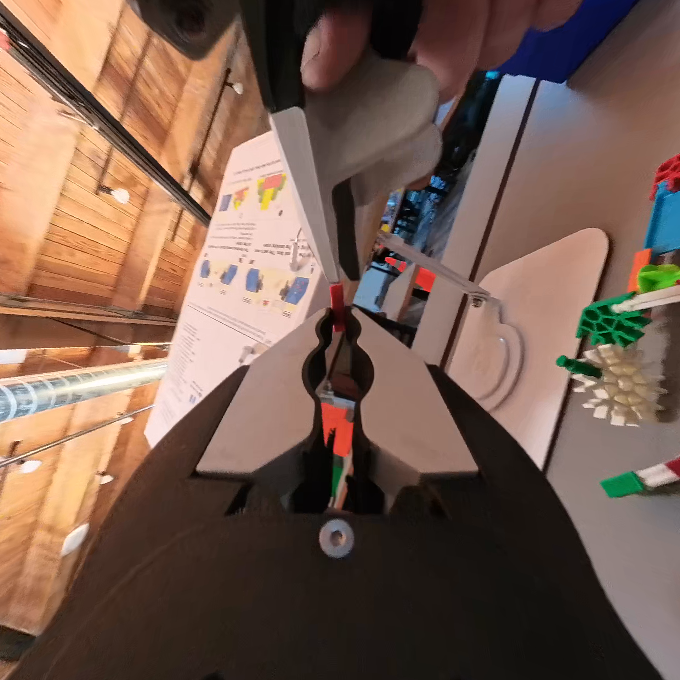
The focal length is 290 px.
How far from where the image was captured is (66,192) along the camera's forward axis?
2.346 meters

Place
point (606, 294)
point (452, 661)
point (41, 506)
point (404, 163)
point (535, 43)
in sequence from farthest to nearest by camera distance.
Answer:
point (41, 506) > point (535, 43) > point (606, 294) > point (404, 163) > point (452, 661)

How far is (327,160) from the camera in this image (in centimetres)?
11.0

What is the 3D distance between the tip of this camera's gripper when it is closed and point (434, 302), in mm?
396

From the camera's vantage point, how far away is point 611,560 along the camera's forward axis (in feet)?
0.428

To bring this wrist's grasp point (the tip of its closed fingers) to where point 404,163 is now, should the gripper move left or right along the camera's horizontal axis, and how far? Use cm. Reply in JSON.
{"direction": "right", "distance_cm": 3.1}

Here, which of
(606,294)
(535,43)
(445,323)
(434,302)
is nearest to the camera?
(606,294)

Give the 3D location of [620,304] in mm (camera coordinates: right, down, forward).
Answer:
(123, -15, 125)

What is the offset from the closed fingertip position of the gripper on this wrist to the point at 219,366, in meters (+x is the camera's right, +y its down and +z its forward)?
(-0.132, 0.044, 0.158)

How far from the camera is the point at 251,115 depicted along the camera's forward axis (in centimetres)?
450.7

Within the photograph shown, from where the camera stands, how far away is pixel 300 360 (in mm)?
97

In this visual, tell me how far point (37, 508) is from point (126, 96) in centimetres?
426.2

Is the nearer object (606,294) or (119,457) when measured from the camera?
(606,294)

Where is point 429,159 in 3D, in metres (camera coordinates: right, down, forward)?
(0.042, -0.086, 0.136)

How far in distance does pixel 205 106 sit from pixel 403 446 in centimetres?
452.8

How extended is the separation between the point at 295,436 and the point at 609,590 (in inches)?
6.59

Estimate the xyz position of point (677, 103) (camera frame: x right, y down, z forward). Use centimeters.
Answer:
(20.5, -14.4, 17.3)

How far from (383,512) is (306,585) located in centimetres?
19.8

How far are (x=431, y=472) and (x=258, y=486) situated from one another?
0.125ft

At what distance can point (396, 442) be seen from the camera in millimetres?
70

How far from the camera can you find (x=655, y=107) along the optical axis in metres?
0.189

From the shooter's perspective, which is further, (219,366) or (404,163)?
(219,366)

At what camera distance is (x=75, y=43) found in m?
1.955

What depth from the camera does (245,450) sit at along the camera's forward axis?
0.068m

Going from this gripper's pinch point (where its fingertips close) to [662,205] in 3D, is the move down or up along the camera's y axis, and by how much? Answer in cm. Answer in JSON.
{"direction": "up", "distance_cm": 5.7}

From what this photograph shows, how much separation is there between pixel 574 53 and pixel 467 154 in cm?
258.5

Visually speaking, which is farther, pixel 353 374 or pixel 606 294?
pixel 606 294
